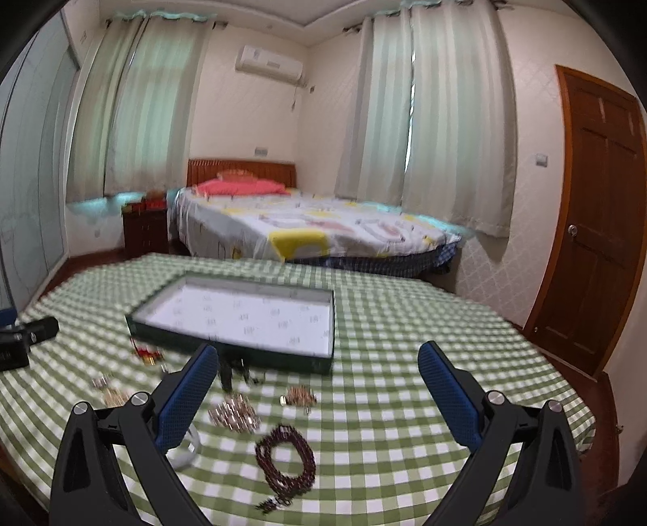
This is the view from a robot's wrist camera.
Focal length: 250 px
Identify the one closer to the camera: point (153,329) or point (338,217).
=> Point (153,329)
depth of point (149,145)
Use cm.
=> 180.3 cm
For this image, determine the depth of point (328,437). Use cm.
=> 22.3 cm
